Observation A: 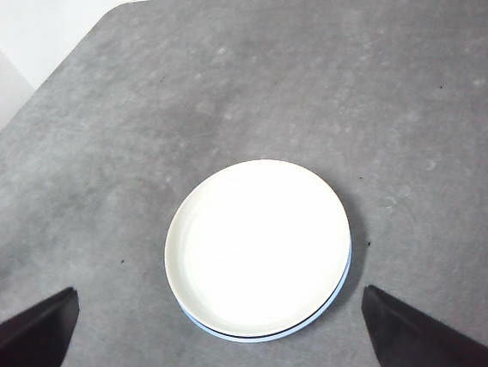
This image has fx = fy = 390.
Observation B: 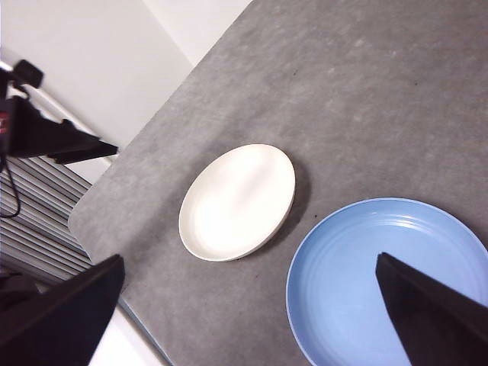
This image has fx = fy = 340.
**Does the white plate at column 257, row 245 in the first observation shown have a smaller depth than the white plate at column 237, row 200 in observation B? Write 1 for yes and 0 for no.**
1

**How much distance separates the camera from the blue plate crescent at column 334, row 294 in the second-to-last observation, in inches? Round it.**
14 inches.

